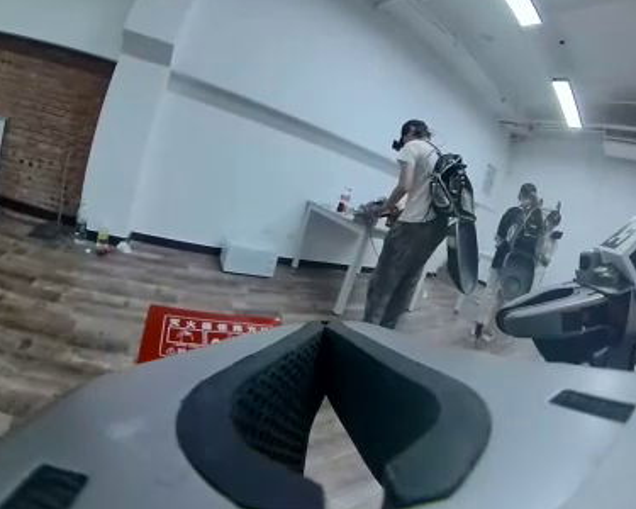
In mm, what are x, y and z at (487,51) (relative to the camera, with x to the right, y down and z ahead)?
(2243, -2506, 2284)

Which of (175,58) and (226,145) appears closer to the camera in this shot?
(175,58)

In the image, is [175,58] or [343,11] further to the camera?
[343,11]

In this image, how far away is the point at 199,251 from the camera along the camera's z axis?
7.626 feet

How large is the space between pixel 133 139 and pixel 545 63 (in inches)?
182.18

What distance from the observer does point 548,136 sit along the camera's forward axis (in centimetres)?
350.0

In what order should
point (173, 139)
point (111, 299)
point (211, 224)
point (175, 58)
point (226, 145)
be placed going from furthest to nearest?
point (211, 224) > point (226, 145) > point (173, 139) > point (175, 58) > point (111, 299)

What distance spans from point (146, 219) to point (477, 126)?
4.68 metres

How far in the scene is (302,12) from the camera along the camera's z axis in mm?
1726

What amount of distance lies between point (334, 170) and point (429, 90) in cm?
174.1

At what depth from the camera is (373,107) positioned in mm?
2461

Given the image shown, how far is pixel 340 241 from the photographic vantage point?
3056mm

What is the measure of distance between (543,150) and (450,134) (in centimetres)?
240.5

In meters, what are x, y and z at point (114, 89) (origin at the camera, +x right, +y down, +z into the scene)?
(-1.535, -1.140, 1.345)

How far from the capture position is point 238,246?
6.959ft

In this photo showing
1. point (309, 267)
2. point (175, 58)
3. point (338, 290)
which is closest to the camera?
point (175, 58)

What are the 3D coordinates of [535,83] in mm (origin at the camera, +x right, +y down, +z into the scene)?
(3169, -2271, 2476)

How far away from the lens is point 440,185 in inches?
55.73

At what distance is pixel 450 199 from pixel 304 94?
1633 mm

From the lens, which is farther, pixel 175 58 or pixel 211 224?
pixel 211 224

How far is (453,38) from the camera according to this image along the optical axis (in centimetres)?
203.4

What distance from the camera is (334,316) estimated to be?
2050mm

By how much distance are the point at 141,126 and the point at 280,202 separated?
1.43 m
